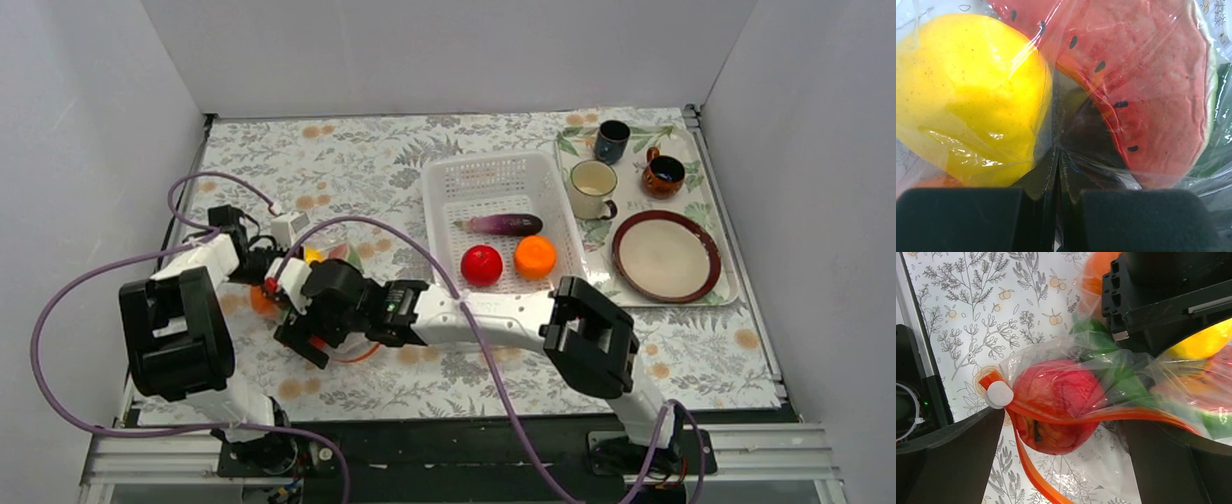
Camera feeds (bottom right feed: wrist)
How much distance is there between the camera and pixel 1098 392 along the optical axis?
0.477ft

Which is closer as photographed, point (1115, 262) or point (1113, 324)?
point (1113, 324)

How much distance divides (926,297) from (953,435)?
24.5 centimetres

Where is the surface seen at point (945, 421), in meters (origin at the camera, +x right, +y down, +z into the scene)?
(-0.138, 0.050, 0.245)

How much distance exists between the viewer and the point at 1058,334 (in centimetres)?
25.2

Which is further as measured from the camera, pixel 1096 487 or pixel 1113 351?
pixel 1096 487

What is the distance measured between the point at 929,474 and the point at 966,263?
271mm

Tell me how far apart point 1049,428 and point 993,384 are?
46 millimetres

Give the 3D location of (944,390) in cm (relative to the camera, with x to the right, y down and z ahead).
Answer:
(-14.2, 1.5, 24.9)

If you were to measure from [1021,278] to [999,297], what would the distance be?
3.6cm

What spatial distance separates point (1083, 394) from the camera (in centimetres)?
14.2

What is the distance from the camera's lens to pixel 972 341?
0.831 feet

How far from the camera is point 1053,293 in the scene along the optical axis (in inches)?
10.12

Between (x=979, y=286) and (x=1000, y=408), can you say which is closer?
(x=1000, y=408)

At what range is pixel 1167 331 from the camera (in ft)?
0.529

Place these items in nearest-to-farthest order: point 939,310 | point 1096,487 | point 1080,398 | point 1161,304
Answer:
point 1161,304 < point 1080,398 < point 1096,487 < point 939,310

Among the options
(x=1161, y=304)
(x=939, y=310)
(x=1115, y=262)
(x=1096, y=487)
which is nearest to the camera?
(x=1161, y=304)

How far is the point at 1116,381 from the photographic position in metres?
0.151

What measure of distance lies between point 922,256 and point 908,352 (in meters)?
0.123

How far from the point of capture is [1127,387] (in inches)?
5.89

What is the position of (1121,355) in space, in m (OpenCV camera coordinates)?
(0.044, -0.018, 0.165)

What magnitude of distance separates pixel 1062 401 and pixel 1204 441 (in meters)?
0.081

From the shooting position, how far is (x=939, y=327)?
10.05 inches
